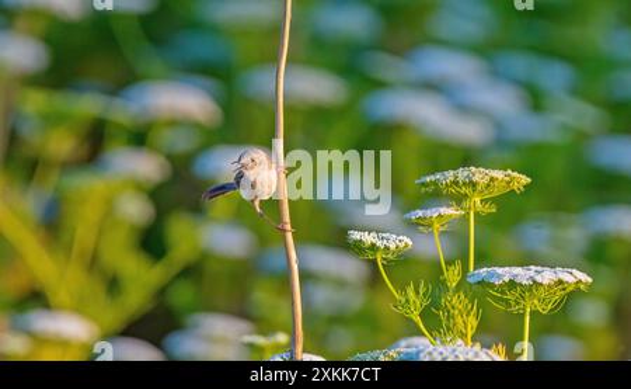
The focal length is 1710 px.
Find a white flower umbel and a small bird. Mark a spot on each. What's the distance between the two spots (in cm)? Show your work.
White flower umbel: pixel (431, 354), depth ≈ 140.6 cm
Small bird: pixel (251, 181), depth ≈ 142.9 cm
Offset across the image ≈ 20.5 cm
Depth offset = 142.9 - 140.6 = 2.3 cm
Total distance = sqrt(offset across the image^2 + depth offset^2) = sqrt(20.5^2 + 2.3^2) = 20.6 cm
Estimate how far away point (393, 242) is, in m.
1.531
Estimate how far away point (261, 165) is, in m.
1.437
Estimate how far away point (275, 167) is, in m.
1.443
